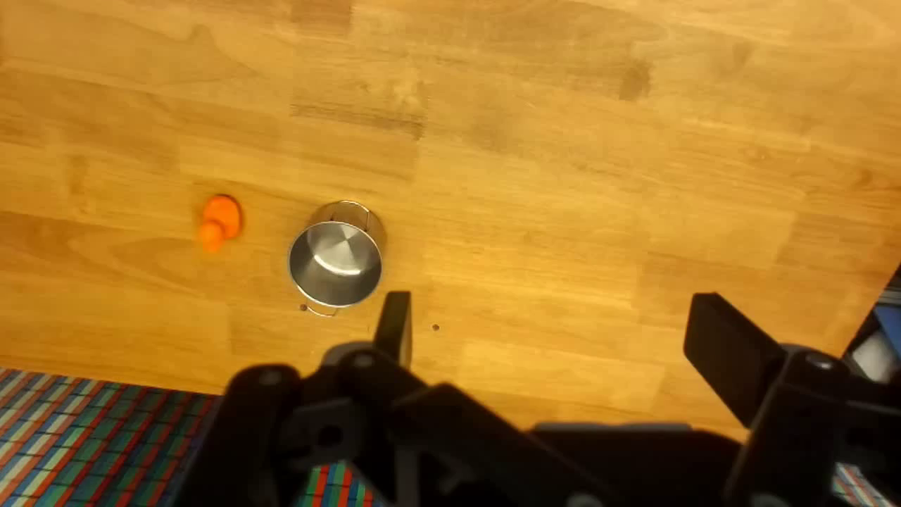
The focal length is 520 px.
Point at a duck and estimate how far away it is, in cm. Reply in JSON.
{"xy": [222, 217], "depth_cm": 53.2}
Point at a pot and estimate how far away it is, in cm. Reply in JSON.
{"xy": [337, 264], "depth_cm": 58.5}
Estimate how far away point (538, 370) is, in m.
0.66
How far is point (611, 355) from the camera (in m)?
0.65
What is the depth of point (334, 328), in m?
0.63
